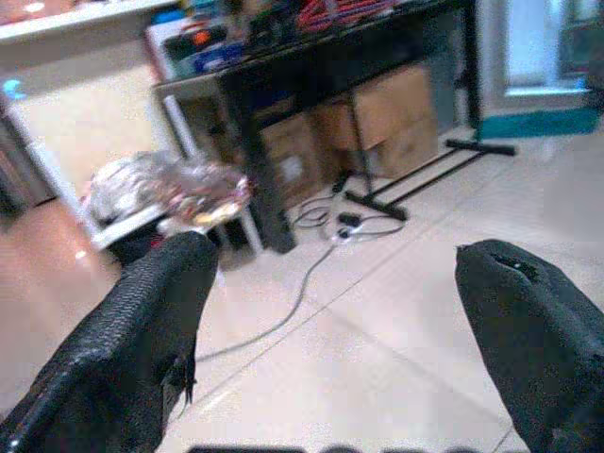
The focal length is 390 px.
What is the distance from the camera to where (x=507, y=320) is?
7.9 cm

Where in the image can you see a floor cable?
(298, 303)

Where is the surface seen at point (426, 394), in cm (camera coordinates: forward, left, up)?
(81.0, -25.0, -35.5)

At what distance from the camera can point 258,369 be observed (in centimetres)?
97.6

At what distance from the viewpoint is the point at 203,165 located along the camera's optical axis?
118.1 cm

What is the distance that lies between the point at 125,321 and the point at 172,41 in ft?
5.301

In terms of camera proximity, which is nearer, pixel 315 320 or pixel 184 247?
pixel 184 247

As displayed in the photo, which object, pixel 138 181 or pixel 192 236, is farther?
pixel 138 181

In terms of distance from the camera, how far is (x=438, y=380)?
2.716 feet

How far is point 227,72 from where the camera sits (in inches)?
44.44

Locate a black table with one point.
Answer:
(311, 76)

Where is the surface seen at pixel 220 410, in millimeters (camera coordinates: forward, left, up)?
(906, 205, -436)

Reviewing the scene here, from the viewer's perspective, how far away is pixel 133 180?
1431 mm

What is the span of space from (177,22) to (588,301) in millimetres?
1726

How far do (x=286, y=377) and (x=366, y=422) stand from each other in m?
0.225

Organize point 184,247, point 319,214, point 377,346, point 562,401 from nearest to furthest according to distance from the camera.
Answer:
point 562,401 → point 184,247 → point 377,346 → point 319,214

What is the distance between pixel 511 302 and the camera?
77 millimetres

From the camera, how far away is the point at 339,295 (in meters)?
1.130

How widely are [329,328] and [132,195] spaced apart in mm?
904
